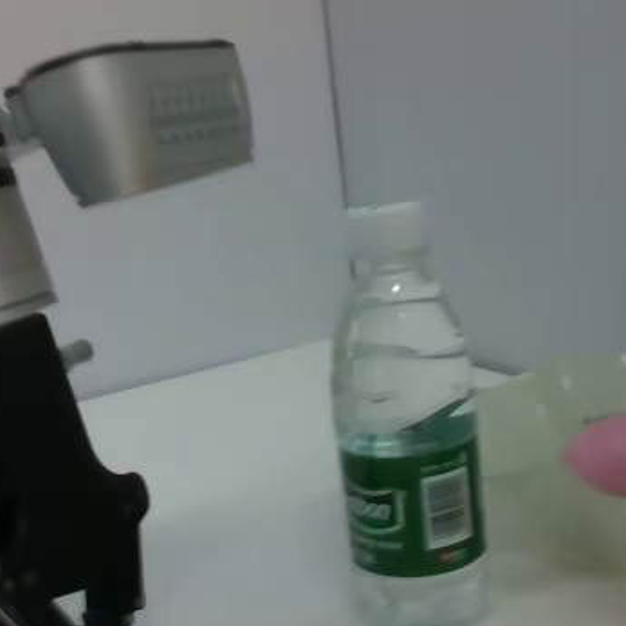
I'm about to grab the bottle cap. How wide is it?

1.7 cm.

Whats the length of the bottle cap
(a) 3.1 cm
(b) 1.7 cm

a

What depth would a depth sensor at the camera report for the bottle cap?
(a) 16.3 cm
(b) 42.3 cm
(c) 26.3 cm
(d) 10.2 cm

b

